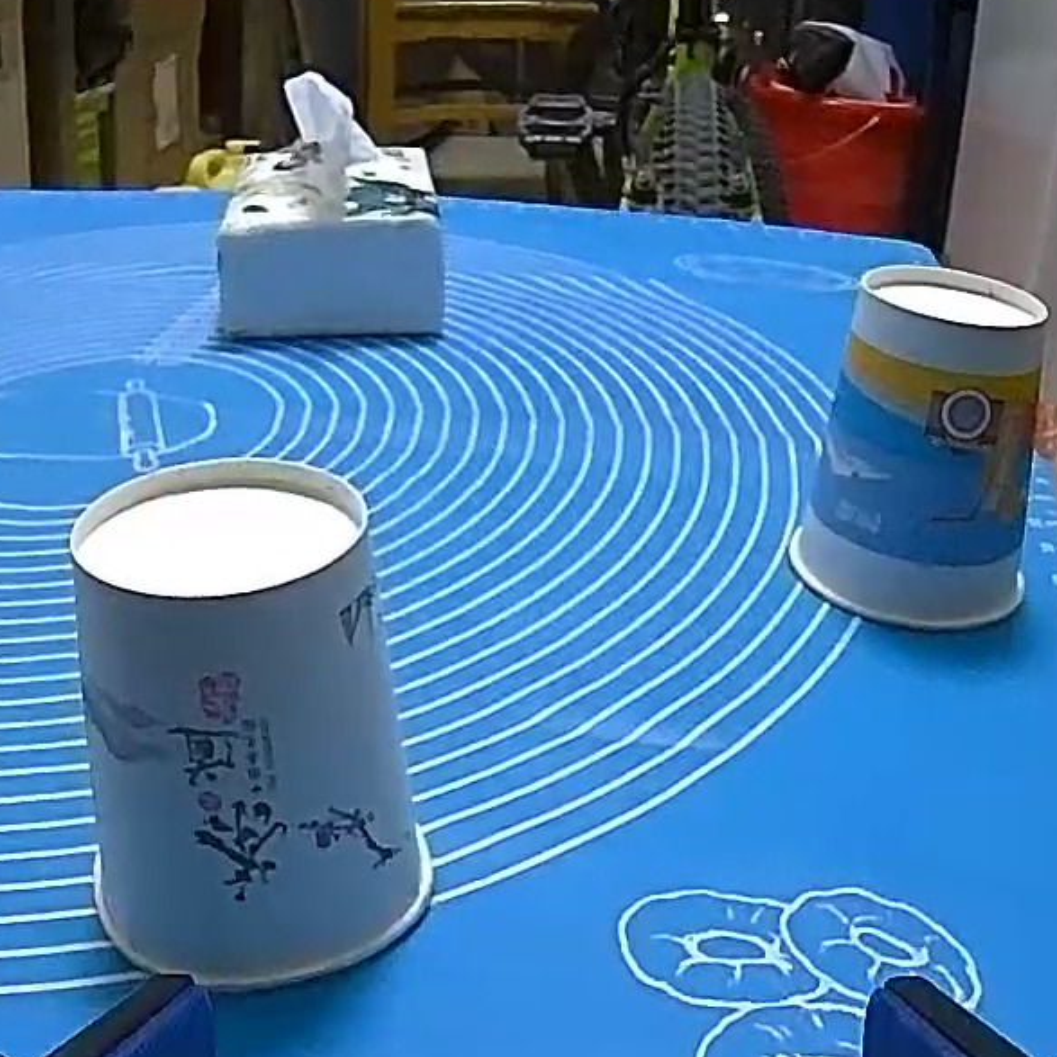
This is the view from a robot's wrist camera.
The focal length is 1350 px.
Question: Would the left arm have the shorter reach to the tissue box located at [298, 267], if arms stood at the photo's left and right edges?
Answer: yes

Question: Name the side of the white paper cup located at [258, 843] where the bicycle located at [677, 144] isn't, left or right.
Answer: left

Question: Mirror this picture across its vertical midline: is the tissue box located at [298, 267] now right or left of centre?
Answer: right

